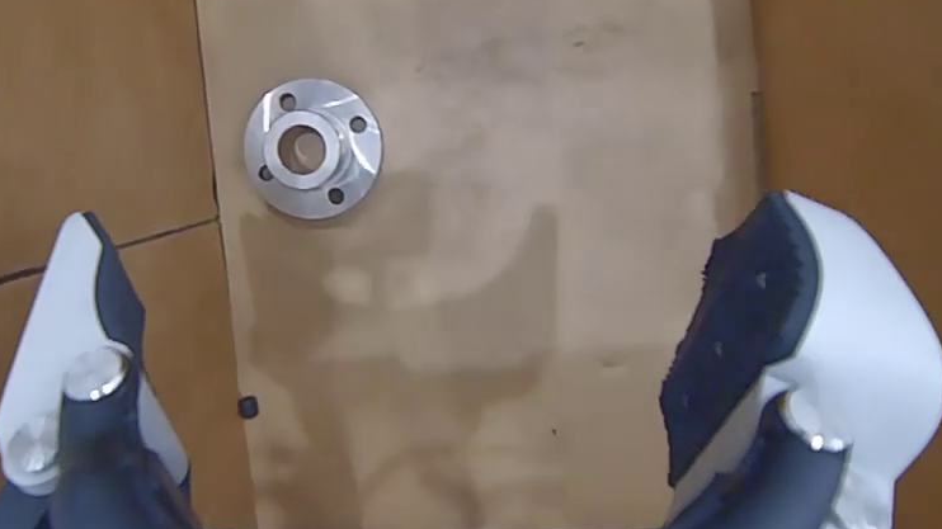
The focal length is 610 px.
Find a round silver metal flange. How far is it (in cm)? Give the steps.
Position in the image: (314, 146)
Edges: (312, 79), (312, 220)
Size in pixels = 220 − 79 = 141 px
True size ≈ 5.5 cm
Distance = focal length × true size ÷ size in pixels = 610 × 5.5 ÷ 141 = 23.8 cm
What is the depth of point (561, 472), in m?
0.247
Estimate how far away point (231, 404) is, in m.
0.252
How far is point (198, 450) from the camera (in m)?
0.221
